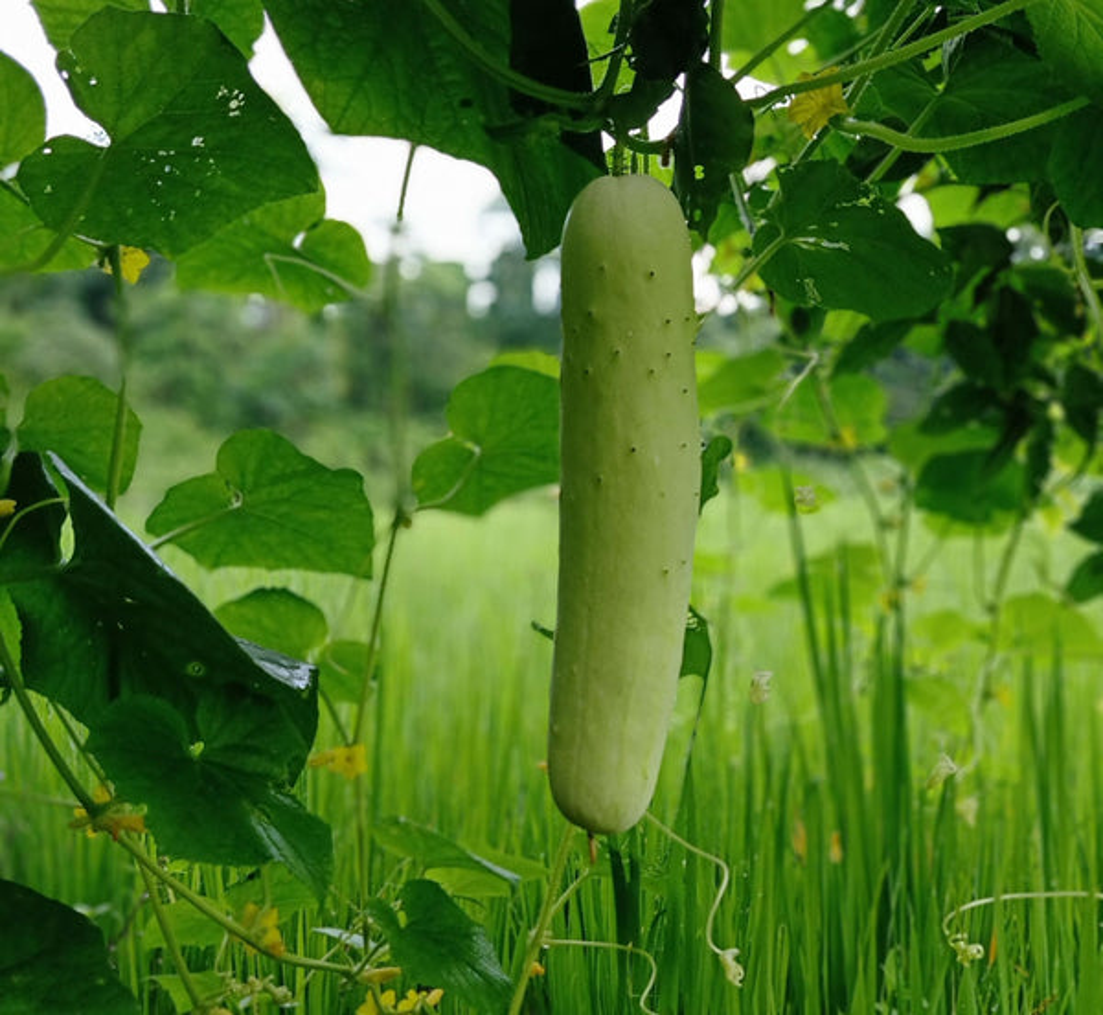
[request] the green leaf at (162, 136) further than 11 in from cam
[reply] Yes
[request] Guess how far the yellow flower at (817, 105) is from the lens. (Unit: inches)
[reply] 28.6 in
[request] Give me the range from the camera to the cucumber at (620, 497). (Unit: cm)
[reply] 62.1 cm
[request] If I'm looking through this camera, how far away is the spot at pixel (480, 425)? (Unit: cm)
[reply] 88.1 cm
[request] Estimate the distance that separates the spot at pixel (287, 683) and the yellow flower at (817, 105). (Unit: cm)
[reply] 30.6 cm
